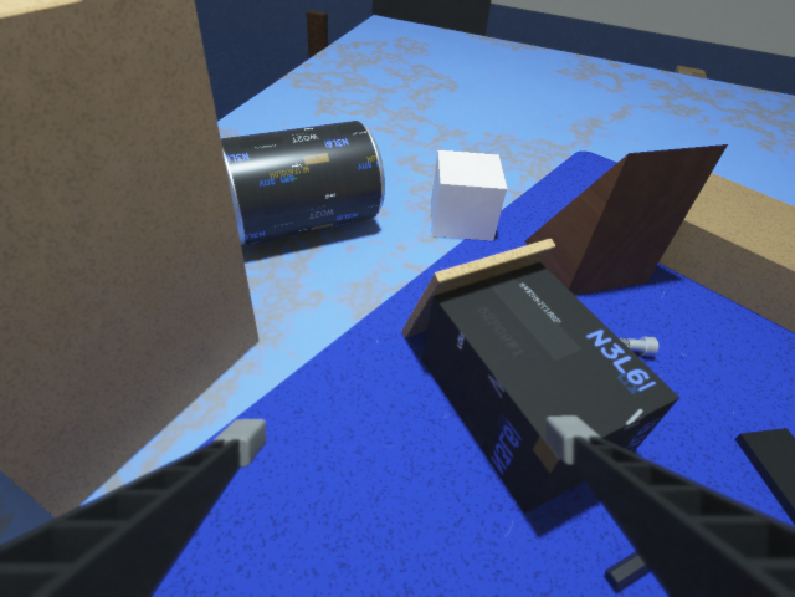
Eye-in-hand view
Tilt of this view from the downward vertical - 45 deg
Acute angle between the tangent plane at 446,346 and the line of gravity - 0 deg
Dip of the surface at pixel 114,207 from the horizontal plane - 90 deg
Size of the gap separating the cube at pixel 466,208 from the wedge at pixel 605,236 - 2.6 cm
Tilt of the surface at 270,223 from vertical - 8 deg
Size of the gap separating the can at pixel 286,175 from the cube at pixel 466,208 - 4.0 cm
